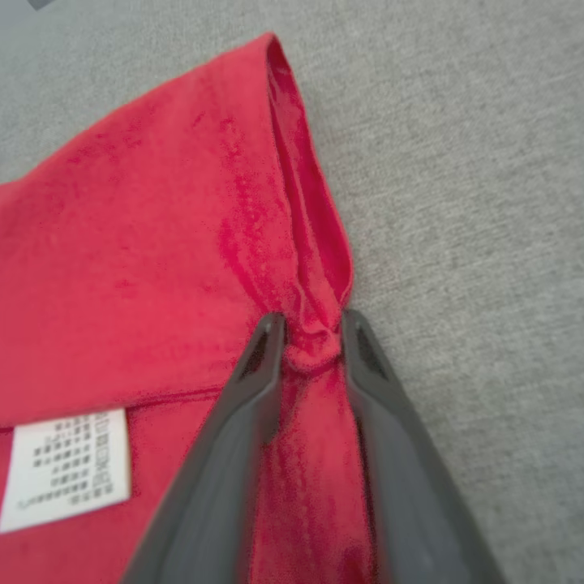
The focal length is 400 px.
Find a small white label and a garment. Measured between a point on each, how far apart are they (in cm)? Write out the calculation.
Small white label: pixel (71, 451), depth: about 9.6 cm
Garment: pixel (57, 297), depth: about 11.4 cm
Difference in the image plane: about 4.0 cm
Depth difference = 11.4 - 9.6 = 1.8 cm
Distance = sqrt(difference in the image plane^2 + depth difference^2) = sqrt(4.0^2 + 1.8^2) = 4.4 cm
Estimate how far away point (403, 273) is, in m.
0.096
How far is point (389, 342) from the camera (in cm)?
9.2
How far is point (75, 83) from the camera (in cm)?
18.0
